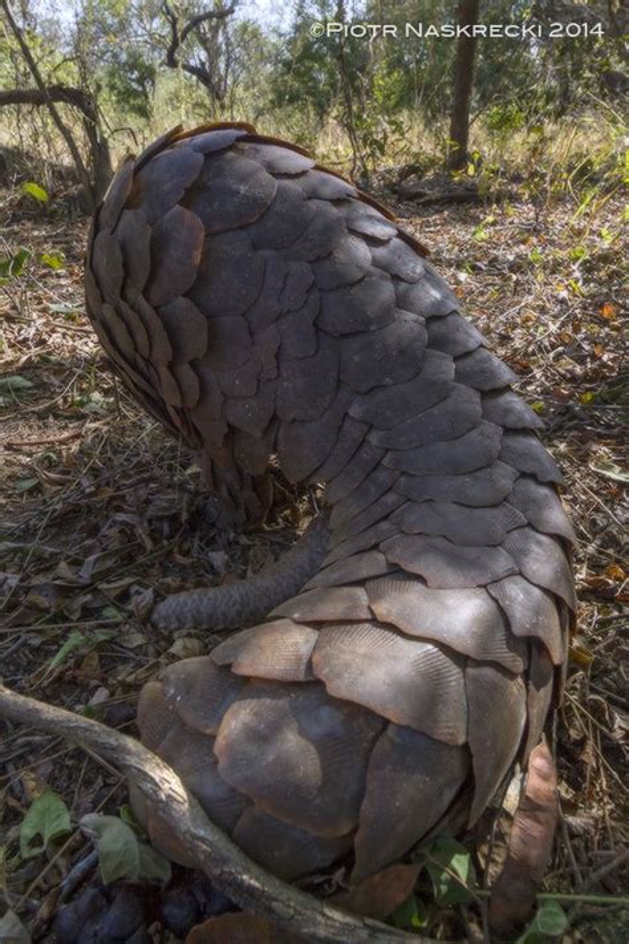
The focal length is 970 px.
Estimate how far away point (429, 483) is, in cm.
65.8
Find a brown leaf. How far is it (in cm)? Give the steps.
Pixel: (527, 845)
Opposite edges: (506, 934), (547, 746)
Size in pixels = √((547 − 506)² + (934 − 746)²) = 192 px
Physical size ≈ 11.0 cm
Distance = focal length × physical size ÷ size in pixels = 970 × 11.0 ÷ 192 = 55.6 cm
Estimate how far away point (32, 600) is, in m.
0.800
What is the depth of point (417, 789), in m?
0.511
